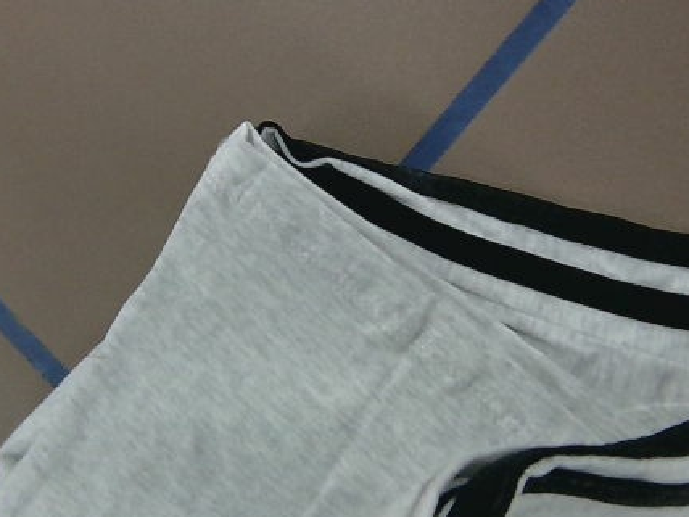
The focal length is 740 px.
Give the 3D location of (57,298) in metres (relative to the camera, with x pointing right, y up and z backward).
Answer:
(-0.117, -0.016, -0.304)

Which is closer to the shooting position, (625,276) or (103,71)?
(625,276)

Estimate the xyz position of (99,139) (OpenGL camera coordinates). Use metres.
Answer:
(-0.099, 0.048, -0.298)

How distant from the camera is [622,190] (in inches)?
9.71

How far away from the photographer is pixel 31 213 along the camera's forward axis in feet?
1.006

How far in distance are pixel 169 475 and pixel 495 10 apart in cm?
20.6

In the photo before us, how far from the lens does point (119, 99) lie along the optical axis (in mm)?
295

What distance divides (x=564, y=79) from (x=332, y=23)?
0.279ft

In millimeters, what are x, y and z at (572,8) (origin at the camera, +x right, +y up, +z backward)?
(76, 84, -247)

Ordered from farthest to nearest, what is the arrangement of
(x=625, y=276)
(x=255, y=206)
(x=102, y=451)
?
(x=102, y=451) > (x=255, y=206) > (x=625, y=276)

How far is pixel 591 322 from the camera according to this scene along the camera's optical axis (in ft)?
0.818

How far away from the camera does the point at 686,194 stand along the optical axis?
242 millimetres

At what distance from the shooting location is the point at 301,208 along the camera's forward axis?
264mm

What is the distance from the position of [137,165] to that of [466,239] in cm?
13.3

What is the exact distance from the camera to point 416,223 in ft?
0.860

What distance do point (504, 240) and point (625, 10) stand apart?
86mm

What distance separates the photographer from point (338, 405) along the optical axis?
266mm

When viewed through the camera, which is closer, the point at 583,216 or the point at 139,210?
the point at 583,216

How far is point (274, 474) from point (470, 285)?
9.9 centimetres

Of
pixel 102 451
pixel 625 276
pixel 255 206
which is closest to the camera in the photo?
pixel 625 276

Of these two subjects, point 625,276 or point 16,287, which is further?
point 16,287

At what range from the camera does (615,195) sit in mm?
247

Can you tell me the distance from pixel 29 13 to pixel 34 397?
15.8cm
